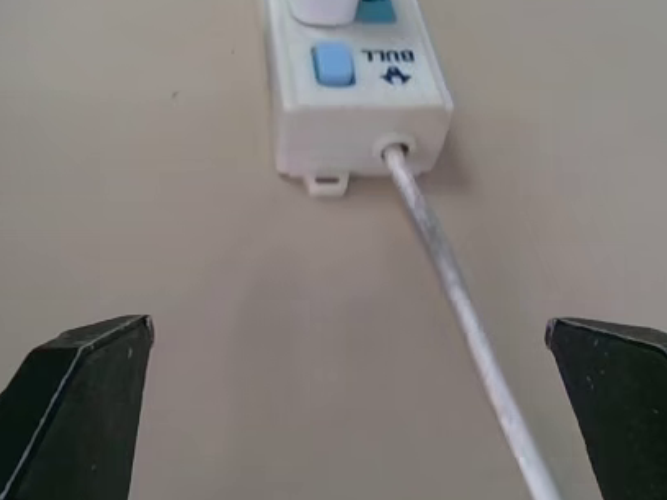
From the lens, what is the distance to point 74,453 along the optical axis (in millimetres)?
67

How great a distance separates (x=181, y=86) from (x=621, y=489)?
0.221 meters

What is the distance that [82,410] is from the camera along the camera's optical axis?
0.230 feet

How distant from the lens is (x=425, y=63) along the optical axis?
223 millimetres

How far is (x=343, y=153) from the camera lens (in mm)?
217

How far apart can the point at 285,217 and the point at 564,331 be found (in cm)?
13.2

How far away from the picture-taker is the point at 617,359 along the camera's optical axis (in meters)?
0.087

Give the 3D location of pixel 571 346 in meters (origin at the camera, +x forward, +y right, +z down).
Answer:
(0.102, 0.037, 0.015)

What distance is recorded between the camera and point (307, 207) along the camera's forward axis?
228 mm

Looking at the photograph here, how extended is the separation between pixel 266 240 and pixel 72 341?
0.462 ft

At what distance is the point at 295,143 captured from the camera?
0.694 ft

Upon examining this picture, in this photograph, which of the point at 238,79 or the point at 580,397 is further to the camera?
the point at 238,79

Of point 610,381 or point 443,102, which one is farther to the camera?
point 443,102

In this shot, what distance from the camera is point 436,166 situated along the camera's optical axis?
0.248m

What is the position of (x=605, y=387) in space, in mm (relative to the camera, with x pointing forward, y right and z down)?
(90, 37, 19)

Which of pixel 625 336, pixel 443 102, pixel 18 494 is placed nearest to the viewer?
pixel 18 494

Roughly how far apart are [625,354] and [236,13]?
0.807 feet

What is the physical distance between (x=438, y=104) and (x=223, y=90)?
91 mm

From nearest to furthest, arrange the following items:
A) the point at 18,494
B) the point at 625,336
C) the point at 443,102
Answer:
1. the point at 18,494
2. the point at 625,336
3. the point at 443,102

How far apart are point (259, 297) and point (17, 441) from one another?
0.472ft

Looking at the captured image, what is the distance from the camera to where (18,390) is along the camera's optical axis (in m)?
0.068

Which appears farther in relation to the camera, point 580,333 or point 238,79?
point 238,79

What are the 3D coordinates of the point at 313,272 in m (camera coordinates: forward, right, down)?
(0.213, -0.007, 0.008)
